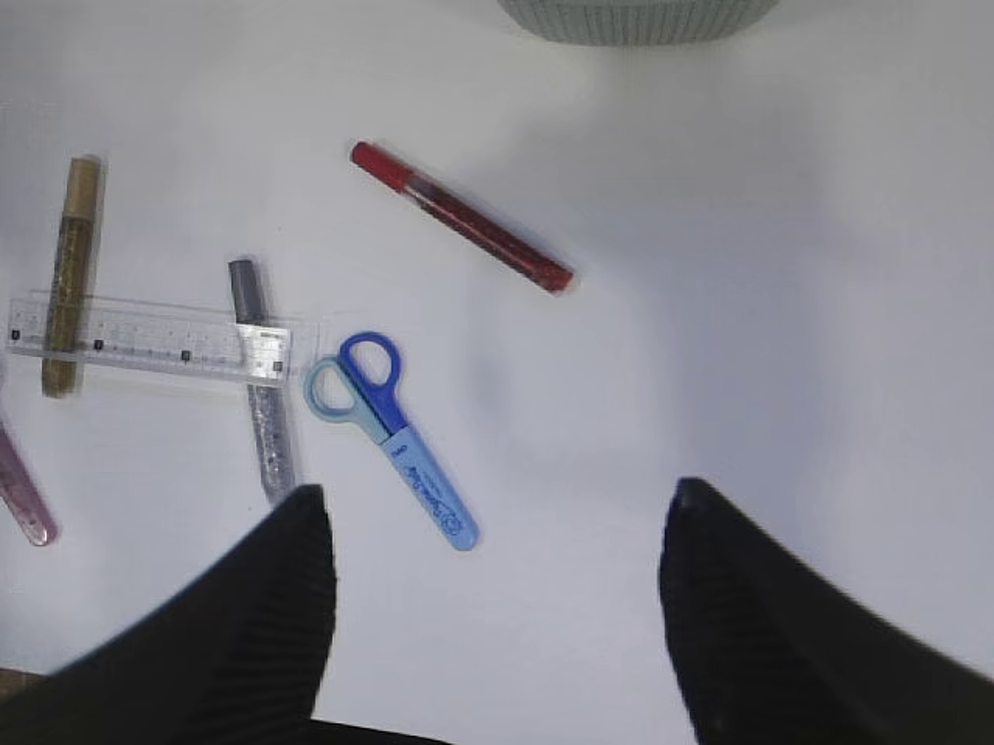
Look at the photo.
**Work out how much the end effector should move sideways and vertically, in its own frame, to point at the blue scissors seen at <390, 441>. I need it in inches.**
It's 1.9 inches to the left and 5.2 inches down in the gripper's frame.

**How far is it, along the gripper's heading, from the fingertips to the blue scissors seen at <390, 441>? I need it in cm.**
23.4 centimeters.

